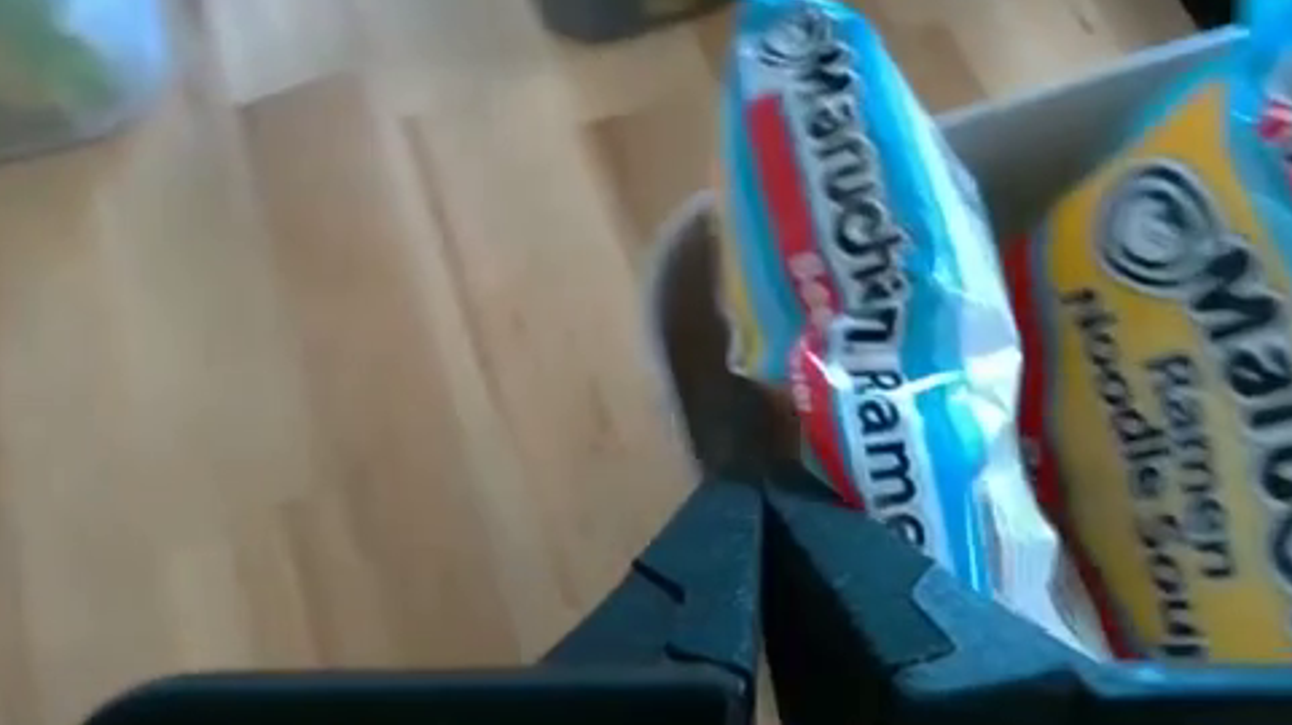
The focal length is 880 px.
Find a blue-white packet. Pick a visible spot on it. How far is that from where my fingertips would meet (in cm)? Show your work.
Where the fingertips would meet: at (774, 491), depth ≈ 10.9 cm
Blue-white packet: at (847, 342), depth ≈ 10.1 cm
Ahead = object depth - fingertip depth = 10.1 - 10.9 = -0.8 cm
Right of the fingertips ≈ 0.8 cm
Down from the fingertips ≈ -1.8 cm
Straight-line distance = √(ahead² + right² + down²) = √((-0.8)² + 0.8² + (-1.8)²) = 2.1 cm
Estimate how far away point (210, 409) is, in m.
0.228
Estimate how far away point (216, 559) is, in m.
0.216
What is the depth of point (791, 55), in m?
0.113
